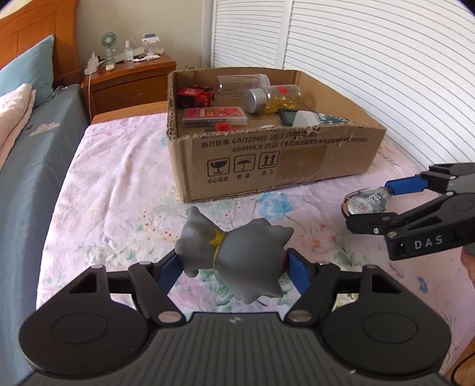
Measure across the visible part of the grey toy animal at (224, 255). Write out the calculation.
Actual size: about 6.6 cm
Edge pixels: (175, 247), (285, 266)
Size in pixels = sqrt((285 - 175)^2 + (266 - 247)^2) = 112 px
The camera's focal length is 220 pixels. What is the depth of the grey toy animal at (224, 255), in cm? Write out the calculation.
Depth = focal length * actual size / size in pixels = 220 * 6.6 / 112 = 13.0 cm
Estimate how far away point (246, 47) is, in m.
0.897
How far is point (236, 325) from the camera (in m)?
0.056
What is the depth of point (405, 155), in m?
0.423
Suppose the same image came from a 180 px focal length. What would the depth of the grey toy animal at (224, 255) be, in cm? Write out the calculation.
Depth = focal length * actual size / size in pixels = 180 * 6.6 / 112 = 10.6 cm
